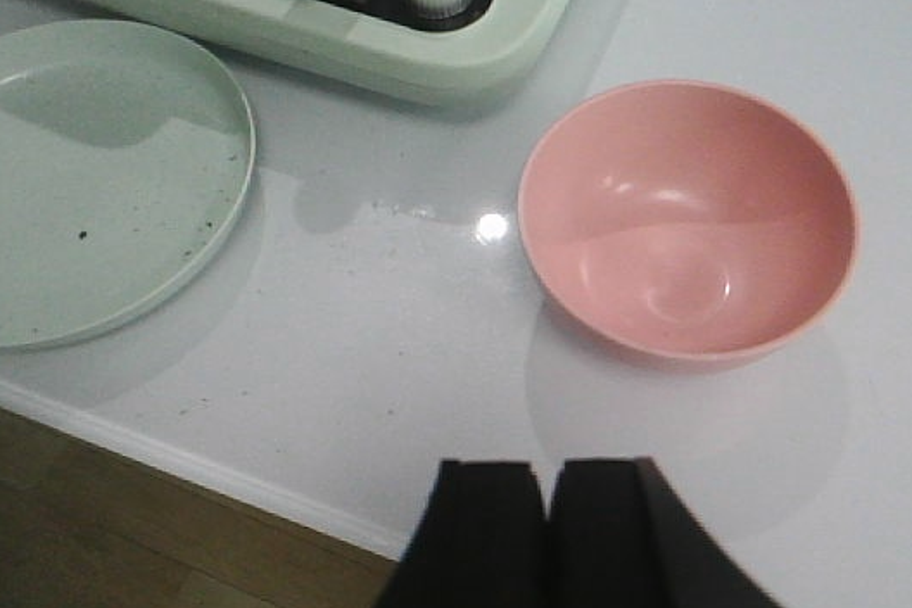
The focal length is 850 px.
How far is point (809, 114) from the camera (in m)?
0.437
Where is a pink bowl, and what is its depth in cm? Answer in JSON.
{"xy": [688, 223], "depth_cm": 38.6}
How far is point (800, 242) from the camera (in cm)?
35.9
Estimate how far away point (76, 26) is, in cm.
43.1
